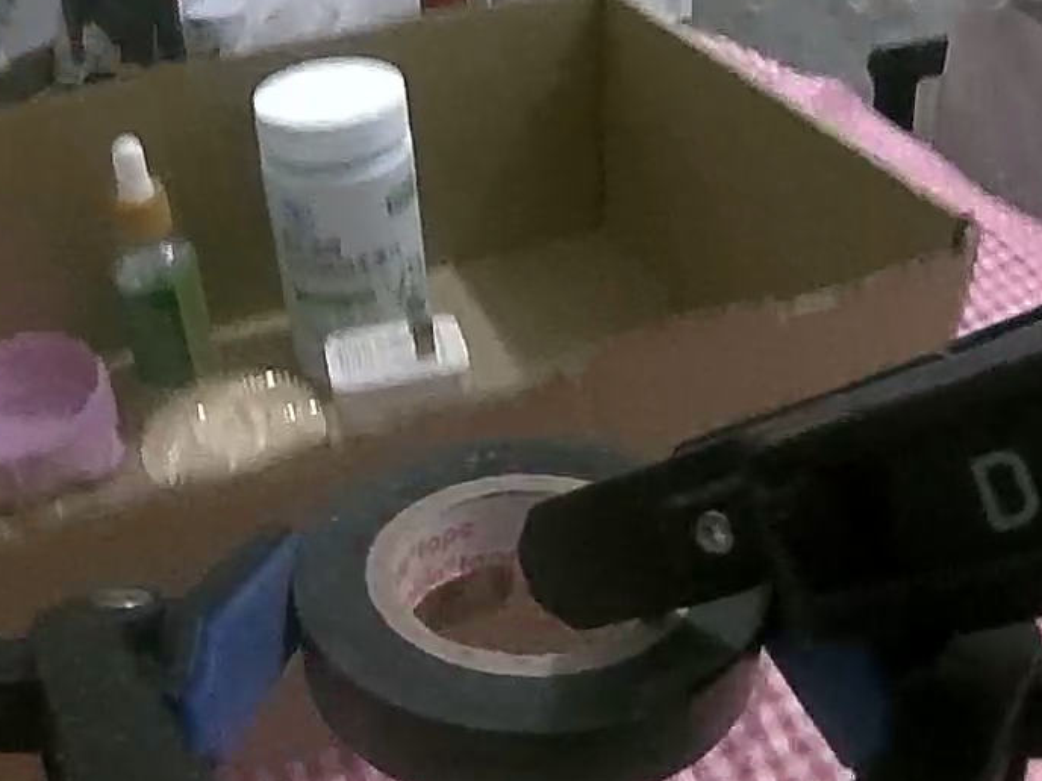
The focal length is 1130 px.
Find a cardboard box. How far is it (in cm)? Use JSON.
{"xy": [661, 256], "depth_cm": 45.4}
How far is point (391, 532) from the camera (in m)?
0.146
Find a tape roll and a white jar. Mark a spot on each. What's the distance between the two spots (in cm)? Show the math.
Tape roll: pixel (526, 715), depth ≈ 11.5 cm
White jar: pixel (333, 127), depth ≈ 35.3 cm
Offset across the image ≈ 11.4 cm
Depth offset = 35.3 − 11.5 = 23.8 cm
Distance = √(offset across the image² + depth offset²) = √(11.4² + 23.8²) = 26.4 cm
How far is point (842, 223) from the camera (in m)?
0.337
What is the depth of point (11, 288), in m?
0.392
